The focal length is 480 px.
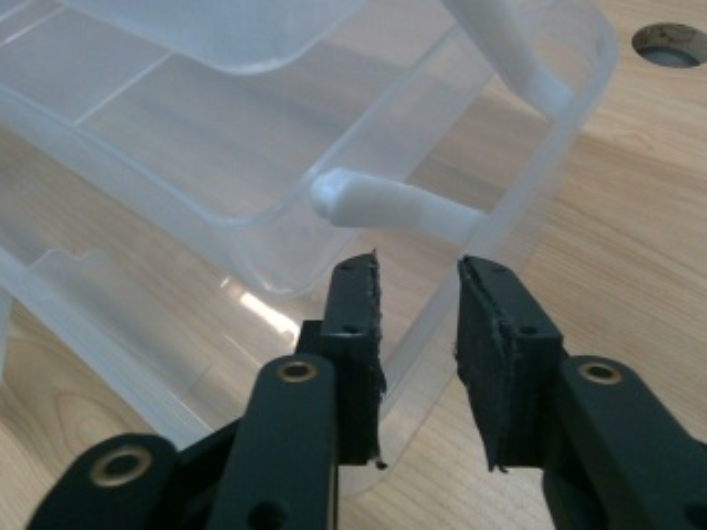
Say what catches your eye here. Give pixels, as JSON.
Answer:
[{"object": "clear tier wall", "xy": [526, 221]}]

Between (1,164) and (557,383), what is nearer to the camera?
(557,383)

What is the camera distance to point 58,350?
0.237 meters

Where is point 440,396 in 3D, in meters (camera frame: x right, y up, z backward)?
(0.037, -0.055, -0.199)

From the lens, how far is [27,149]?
327 millimetres

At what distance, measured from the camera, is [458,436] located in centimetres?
18.9

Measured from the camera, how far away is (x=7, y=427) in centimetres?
21.9

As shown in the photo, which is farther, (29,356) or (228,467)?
(29,356)

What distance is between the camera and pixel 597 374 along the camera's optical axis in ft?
0.228

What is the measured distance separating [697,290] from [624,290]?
0.032 metres

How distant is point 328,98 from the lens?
311mm

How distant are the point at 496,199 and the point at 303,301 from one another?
0.114m

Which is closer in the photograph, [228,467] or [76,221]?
[228,467]

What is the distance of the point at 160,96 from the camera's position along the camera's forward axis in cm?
32.4

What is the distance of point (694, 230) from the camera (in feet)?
0.737

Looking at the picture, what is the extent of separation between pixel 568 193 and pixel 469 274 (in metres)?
0.179

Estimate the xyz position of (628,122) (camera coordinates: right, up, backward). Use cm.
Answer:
(16.0, 8.3, -26.9)
